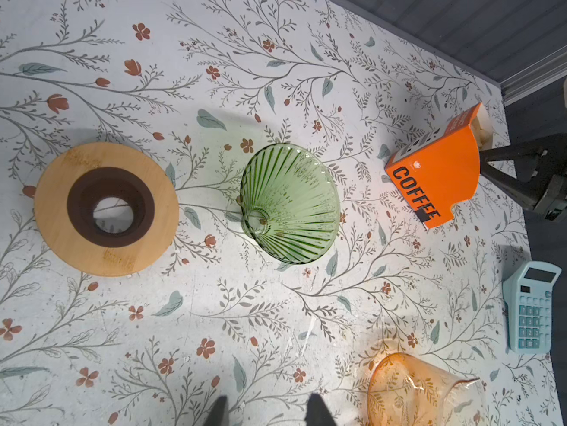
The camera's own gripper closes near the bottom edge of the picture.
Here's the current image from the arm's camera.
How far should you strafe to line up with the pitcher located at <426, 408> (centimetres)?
That's 17.0 cm to the right.

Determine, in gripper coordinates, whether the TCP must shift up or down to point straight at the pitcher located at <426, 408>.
Shift down.

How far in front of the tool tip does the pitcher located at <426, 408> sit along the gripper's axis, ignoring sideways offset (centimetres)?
Roughly 13.8 cm.

